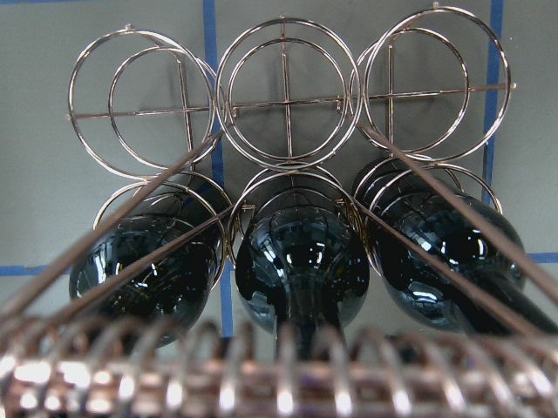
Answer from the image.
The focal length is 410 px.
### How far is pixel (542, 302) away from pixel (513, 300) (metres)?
0.286

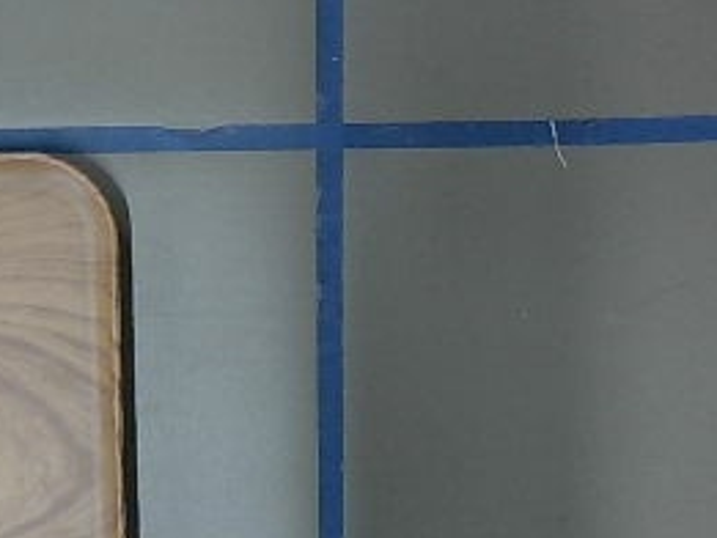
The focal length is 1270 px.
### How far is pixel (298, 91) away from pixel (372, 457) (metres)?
0.146

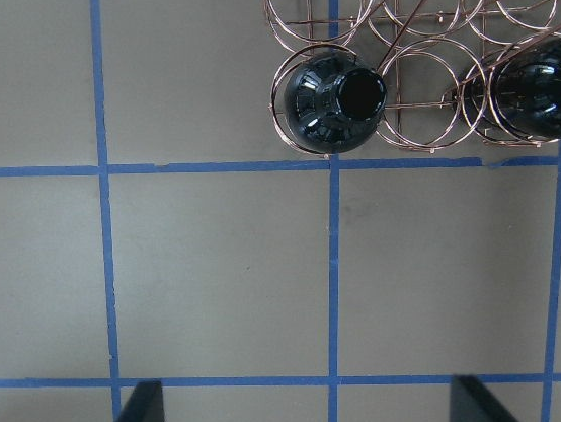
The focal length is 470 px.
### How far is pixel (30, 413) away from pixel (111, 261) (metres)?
0.205

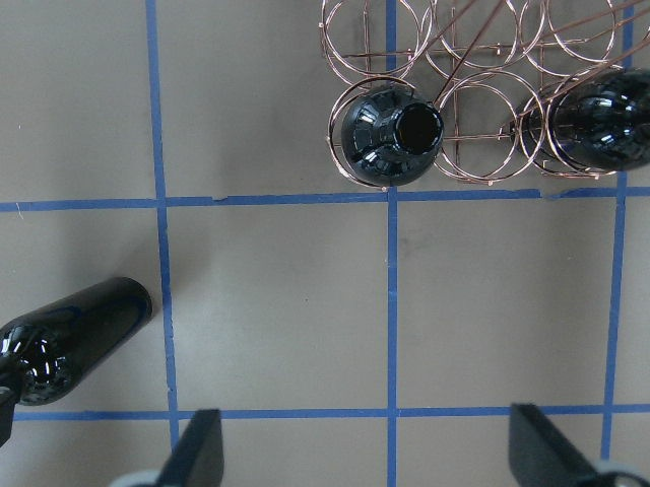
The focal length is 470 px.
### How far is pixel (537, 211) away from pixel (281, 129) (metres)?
0.279

